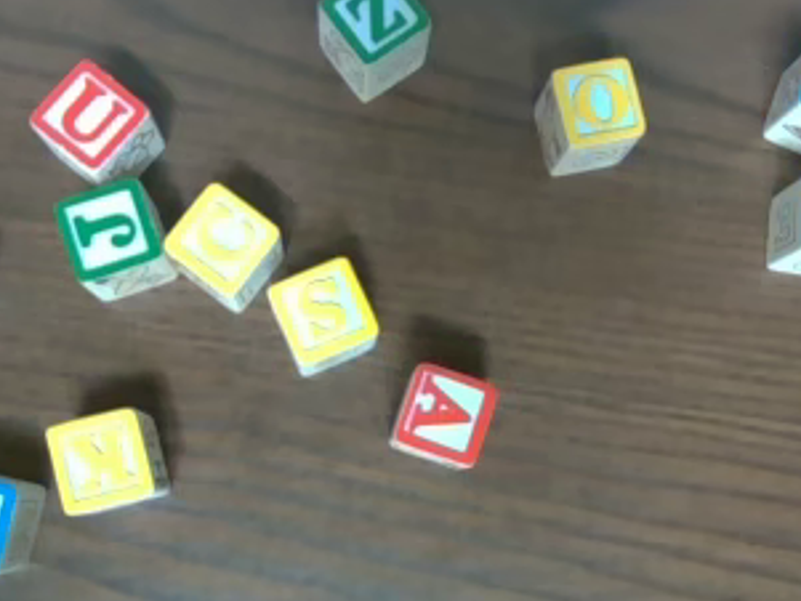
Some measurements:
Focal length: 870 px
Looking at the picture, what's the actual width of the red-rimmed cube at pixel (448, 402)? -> approximately 1.2 in
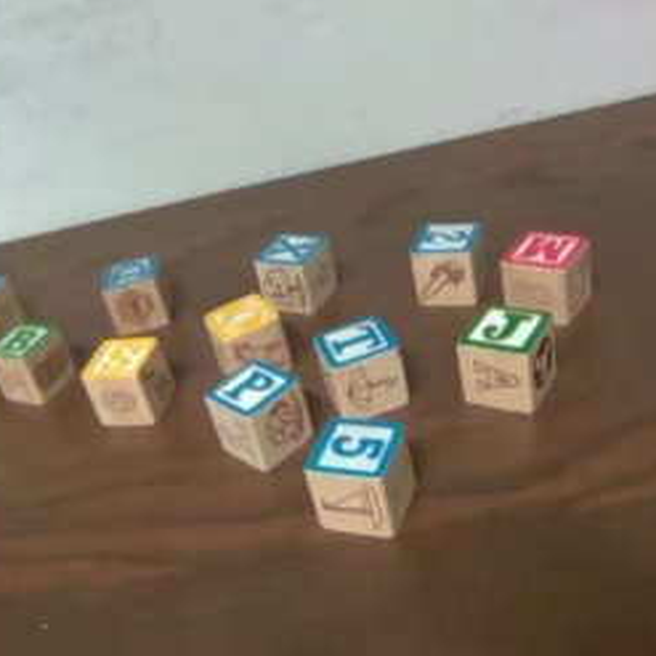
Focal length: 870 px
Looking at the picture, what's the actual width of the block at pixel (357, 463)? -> approximately 1.5 in
